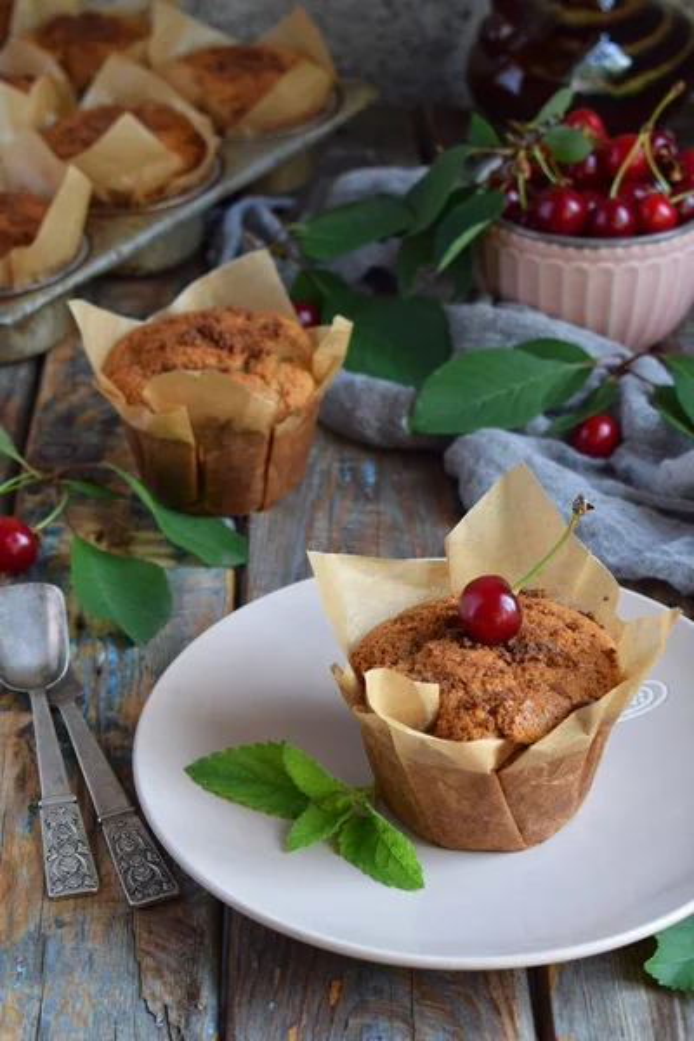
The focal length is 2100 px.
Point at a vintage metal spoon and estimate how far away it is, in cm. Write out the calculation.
Location: (115, 807)
Opposite edges: (59, 682), (157, 901)
Size in the image = sqrt((157 - 59)^2 + (901 - 682)^2) = 240 px
Real size: about 7.2 cm
Distance from the camera = focal length * real size / size in the image = 2100 * 7.2 / 240 = 63.0 cm
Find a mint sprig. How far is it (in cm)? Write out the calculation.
Location: (313, 807)
Opposite edges: (212, 753), (420, 868)
Size in the image = sqrt((420 - 212)^2 + (868 - 753)^2) = 238 px
Real size: about 7.0 cm
Distance from the camera = focal length * real size / size in the image = 2100 * 7.0 / 238 = 61.8 cm
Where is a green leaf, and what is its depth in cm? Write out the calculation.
Location: (493, 391)
Opposite edges: (413, 410), (589, 370)
Size in the image = sqrt((589 - 413)^2 + (410 - 370)^2) = 180 px
Real size: about 7.0 cm
Distance from the camera = focal length * real size / size in the image = 2100 * 7.0 / 180 = 81.7 cm
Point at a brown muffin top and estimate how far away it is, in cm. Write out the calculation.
Location: (502, 672)
Opposite edges: (353, 654), (616, 675)
Size in the image = sqrt((616 - 353)^2 + (675 - 654)^2) = 264 px
Real size: about 7.7 cm
Distance from the camera = focal length * real size / size in the image = 2100 * 7.7 / 264 = 61.2 cm
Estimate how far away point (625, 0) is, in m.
1.003
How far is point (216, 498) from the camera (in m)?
0.814
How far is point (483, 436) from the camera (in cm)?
81.9
